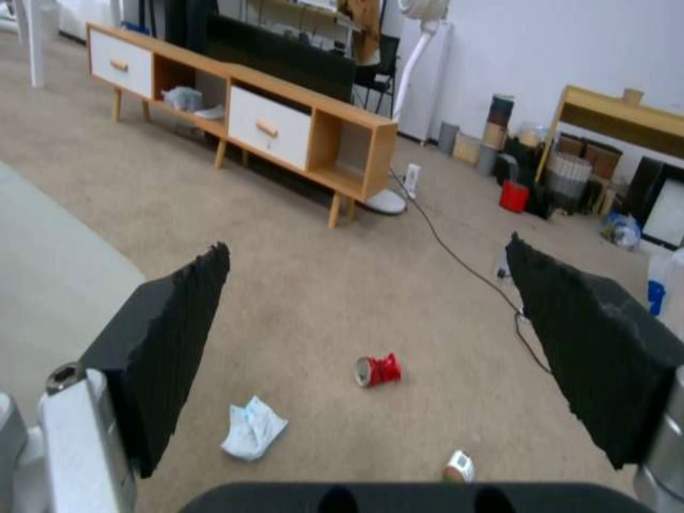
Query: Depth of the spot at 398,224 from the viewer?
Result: around 184.8 centimeters
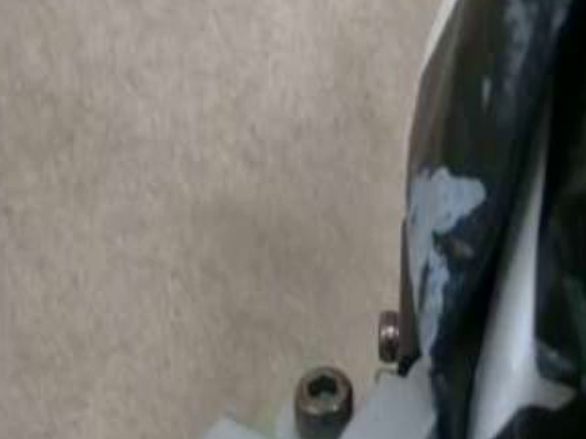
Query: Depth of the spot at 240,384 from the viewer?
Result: around 39.1 centimeters
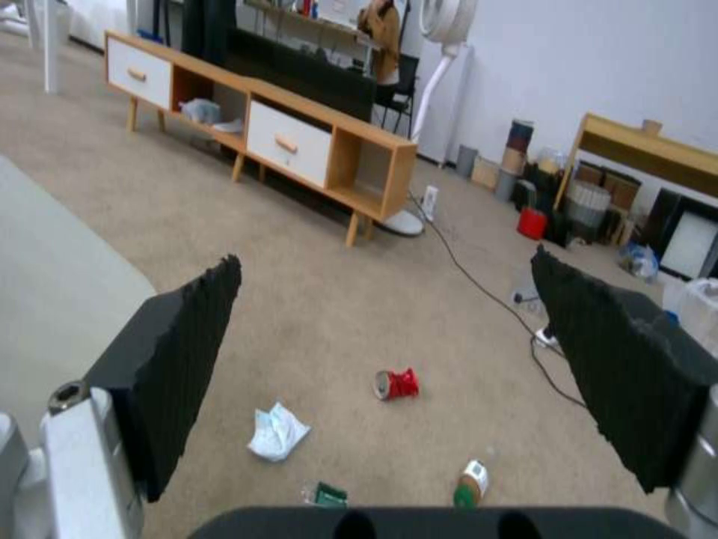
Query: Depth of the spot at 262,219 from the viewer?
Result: around 164.2 centimeters
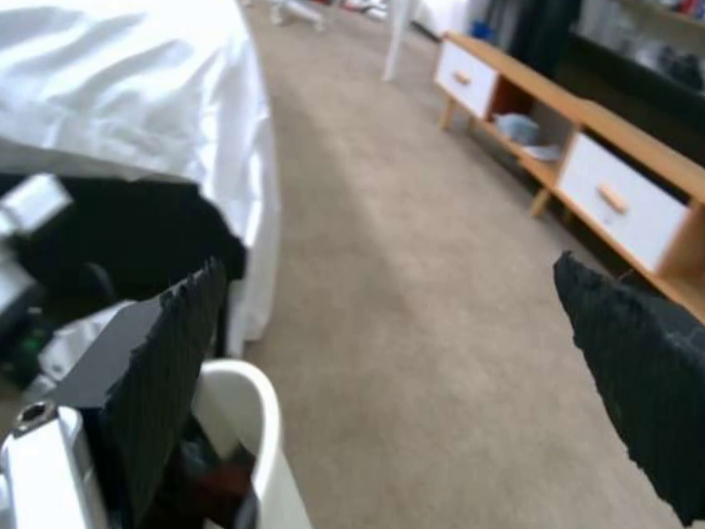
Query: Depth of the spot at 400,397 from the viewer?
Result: around 92.2 centimeters
